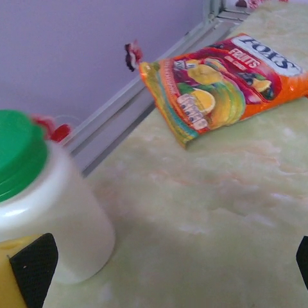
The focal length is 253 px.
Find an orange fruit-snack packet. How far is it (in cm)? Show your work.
Pixel: (226, 83)
Endpoints: (157, 106), (291, 62)
Size in pixels = sqrt((291 - 157)^2 + (106 - 62)^2) = 141 px
Real size: about 14.0 cm
Distance from the camera = focal length * real size / size in pixels = 253 * 14.0 / 141 = 25.1 cm
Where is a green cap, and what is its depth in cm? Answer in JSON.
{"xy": [5, 154], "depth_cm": 9.1}
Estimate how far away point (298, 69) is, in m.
0.243
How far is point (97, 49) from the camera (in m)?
0.310
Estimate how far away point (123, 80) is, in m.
0.366
